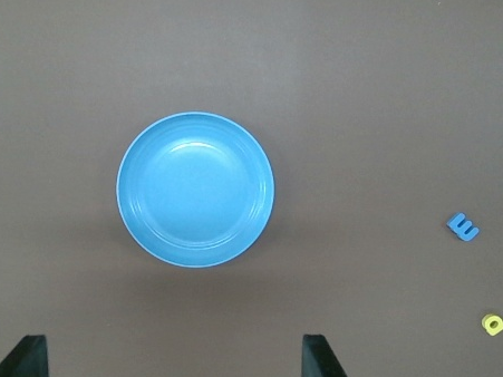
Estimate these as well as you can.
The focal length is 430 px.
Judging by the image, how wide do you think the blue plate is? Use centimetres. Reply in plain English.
Width-wise, the blue plate comes in at 19.7 cm.
